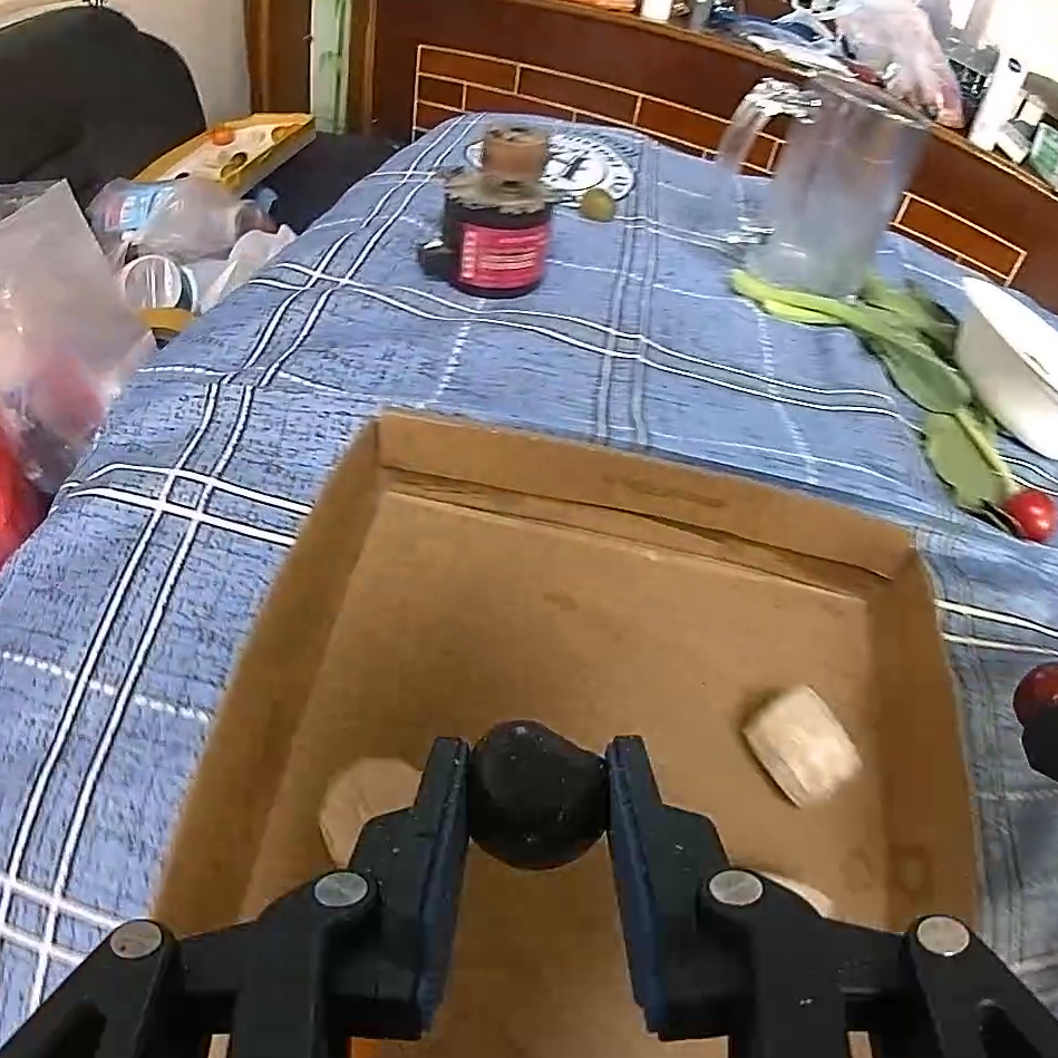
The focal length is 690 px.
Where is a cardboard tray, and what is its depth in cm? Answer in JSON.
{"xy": [610, 518], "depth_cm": 24.4}
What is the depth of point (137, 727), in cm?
18.0
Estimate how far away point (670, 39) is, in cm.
69.1
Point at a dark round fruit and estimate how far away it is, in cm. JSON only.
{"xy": [540, 808], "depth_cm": 11.1}
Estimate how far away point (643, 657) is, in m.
0.224
